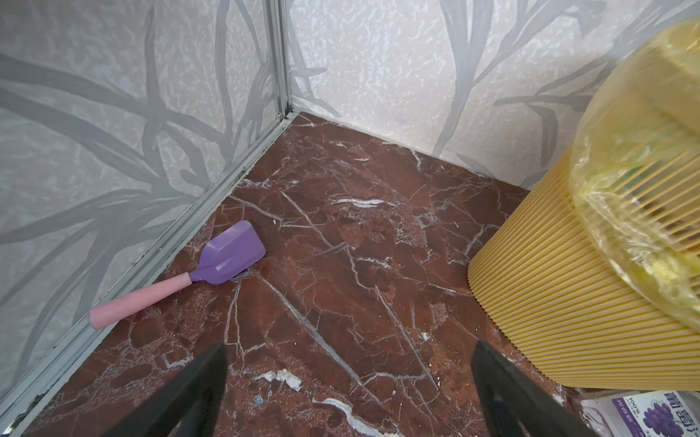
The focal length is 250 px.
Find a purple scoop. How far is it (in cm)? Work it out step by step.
Position in the image: (234, 249)
Edge pixels: (212, 238), (236, 274)
Apparent span = √((236 − 212)² + (274 − 238)²) = 43 px
True span ≈ 6.5 cm
Distance = focal length × true span ÷ apparent span = 250 × 6.5 ÷ 43 = 37.8 cm
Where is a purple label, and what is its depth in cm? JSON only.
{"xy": [618, 401], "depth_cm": 28.3}
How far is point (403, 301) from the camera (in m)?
0.36
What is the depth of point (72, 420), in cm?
25.2
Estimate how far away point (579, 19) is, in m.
0.35
